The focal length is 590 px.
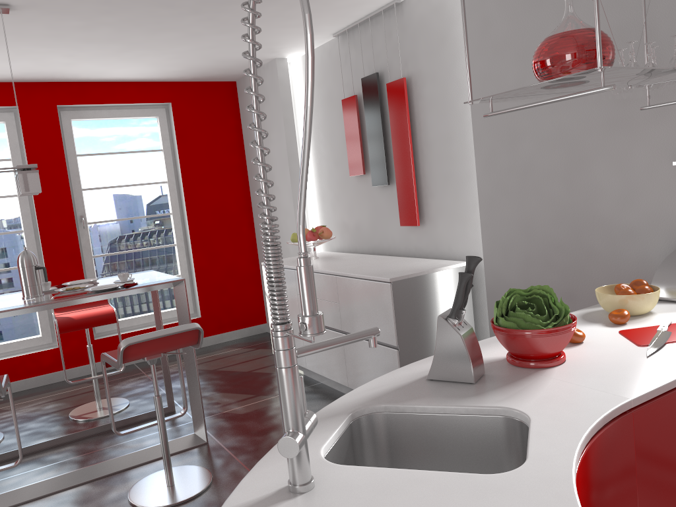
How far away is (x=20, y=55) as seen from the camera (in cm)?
416

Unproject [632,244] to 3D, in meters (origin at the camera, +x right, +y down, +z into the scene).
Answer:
(1.27, -0.04, 2.54)

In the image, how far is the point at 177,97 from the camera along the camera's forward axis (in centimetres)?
562

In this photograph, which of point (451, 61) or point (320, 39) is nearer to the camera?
point (451, 61)

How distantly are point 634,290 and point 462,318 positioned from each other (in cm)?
83

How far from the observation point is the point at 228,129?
19.3 ft

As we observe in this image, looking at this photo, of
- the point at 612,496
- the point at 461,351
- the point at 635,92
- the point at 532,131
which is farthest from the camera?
the point at 532,131

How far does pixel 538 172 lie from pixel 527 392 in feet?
5.73

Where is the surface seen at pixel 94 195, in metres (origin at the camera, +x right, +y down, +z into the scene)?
(-2.25, -0.53, 5.39)

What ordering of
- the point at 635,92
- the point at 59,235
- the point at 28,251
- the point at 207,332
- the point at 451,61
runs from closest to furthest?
the point at 635,92 → the point at 28,251 → the point at 451,61 → the point at 59,235 → the point at 207,332

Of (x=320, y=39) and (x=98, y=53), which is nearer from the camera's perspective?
(x=98, y=53)

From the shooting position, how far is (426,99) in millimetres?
3839

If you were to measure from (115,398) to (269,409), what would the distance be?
137 cm

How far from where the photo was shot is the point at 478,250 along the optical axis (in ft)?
11.9

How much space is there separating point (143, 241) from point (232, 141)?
4.34 feet

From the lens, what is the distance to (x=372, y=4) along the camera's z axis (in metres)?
3.89

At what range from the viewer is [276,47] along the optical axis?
15.6 feet

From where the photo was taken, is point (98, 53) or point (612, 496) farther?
point (98, 53)

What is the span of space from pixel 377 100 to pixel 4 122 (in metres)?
3.23

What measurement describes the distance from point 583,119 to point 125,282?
2627 millimetres

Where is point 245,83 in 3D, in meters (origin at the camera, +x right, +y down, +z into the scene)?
(-0.91, -1.67, 5.74)

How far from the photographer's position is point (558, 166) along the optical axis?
2.80 meters

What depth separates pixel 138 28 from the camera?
12.6 feet
